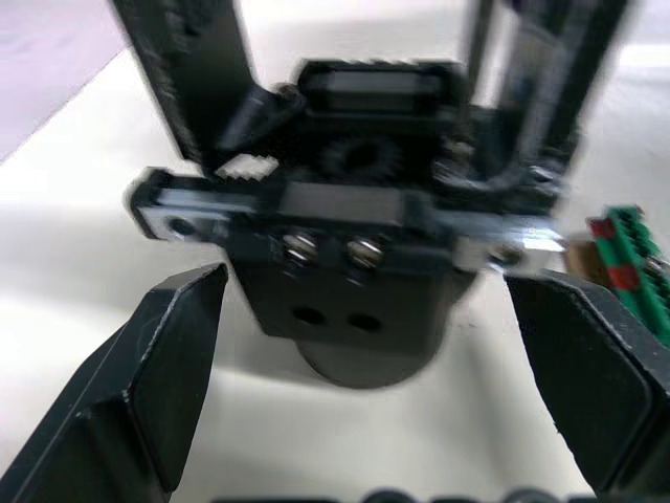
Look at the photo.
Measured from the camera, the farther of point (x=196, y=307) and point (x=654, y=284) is point (x=654, y=284).
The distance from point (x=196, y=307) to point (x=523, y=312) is 7.0 centimeters.
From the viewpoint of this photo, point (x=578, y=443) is 7.2 centimeters away.
